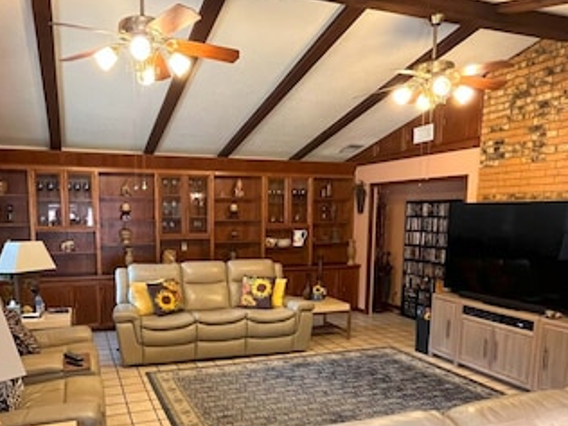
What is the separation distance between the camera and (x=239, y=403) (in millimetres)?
3831

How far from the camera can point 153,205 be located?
7.04 meters

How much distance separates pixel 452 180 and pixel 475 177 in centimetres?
79

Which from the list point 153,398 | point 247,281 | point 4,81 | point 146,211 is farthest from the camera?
point 146,211

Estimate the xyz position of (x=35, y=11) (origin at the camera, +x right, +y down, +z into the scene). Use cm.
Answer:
(-190, -149, 380)

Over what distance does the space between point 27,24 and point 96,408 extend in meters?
3.16

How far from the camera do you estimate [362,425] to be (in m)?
1.48

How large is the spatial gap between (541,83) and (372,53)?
5.34 feet

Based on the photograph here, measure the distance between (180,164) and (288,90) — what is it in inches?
87.1

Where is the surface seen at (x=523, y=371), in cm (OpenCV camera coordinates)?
(206, 141, 444)

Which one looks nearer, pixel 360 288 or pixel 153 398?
pixel 153 398

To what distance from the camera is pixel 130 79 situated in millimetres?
5143

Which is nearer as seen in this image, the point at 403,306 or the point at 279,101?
the point at 279,101

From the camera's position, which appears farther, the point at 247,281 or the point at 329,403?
the point at 247,281

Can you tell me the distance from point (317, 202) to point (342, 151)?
871 millimetres

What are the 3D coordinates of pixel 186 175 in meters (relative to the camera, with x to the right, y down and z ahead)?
(-1.45, -0.50, 7.16)

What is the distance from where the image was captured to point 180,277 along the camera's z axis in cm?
549

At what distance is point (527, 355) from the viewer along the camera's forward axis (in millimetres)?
4431

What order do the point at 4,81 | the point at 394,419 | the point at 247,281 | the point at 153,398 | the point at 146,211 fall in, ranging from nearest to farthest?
the point at 394,419 → the point at 153,398 → the point at 4,81 → the point at 247,281 → the point at 146,211

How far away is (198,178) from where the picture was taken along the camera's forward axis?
731cm

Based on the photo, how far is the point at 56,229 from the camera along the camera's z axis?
6407 mm

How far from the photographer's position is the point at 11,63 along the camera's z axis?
178 inches

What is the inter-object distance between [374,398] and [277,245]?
12.8 feet
